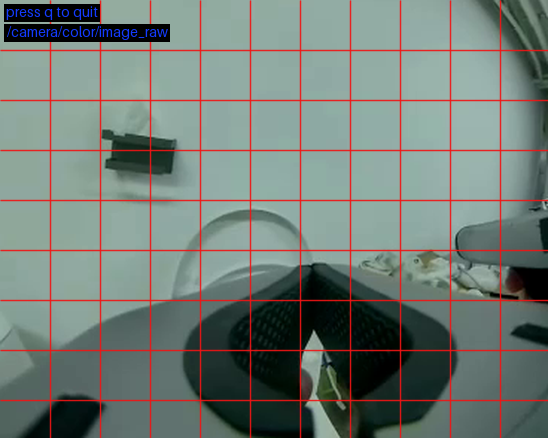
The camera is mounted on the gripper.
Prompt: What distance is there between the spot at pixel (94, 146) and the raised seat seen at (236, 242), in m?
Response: The Euclidean distance from the spot at pixel (94, 146) to the raised seat seen at (236, 242) measures 0.447 meters.

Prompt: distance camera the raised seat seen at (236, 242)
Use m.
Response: The raised seat seen at (236, 242) lies at roughly 0.549 meters from the camera.

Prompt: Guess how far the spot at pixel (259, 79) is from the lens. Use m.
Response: The camera is separated from the spot at pixel (259, 79) by 0.565 meters.

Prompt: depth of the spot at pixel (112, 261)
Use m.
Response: The camera is separated from the spot at pixel (112, 261) by 0.624 meters.

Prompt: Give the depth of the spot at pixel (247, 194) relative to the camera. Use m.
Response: The camera is separated from the spot at pixel (247, 194) by 0.680 meters.

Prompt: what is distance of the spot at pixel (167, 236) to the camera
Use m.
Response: Measured from the camera, the spot at pixel (167, 236) is 0.651 meters away.

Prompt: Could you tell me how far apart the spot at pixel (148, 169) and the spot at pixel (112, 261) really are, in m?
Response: The spot at pixel (148, 169) and the spot at pixel (112, 261) are 0.311 meters apart.

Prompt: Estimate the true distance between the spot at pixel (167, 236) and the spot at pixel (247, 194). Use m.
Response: The vector from the spot at pixel (167, 236) to the spot at pixel (247, 194) has a length of 0.264 meters.

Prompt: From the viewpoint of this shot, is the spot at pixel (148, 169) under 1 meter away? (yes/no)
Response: yes

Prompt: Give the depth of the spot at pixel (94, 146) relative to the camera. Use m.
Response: The spot at pixel (94, 146) sits 0.504 meters from the camera.

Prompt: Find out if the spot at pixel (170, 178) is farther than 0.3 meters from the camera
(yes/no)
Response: yes

